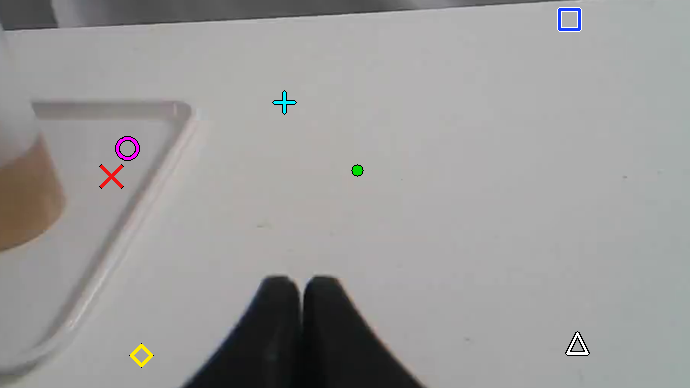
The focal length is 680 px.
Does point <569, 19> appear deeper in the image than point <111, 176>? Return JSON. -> {"estimate": true}
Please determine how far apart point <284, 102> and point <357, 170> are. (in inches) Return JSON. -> {"estimate_in": 4.5}
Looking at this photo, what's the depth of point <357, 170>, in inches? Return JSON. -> {"estimate_in": 18.1}
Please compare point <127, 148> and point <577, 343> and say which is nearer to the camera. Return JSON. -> {"estimate": "point <577, 343>"}
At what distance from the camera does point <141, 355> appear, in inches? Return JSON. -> {"estimate_in": 13.2}
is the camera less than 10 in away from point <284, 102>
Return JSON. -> {"estimate": false}
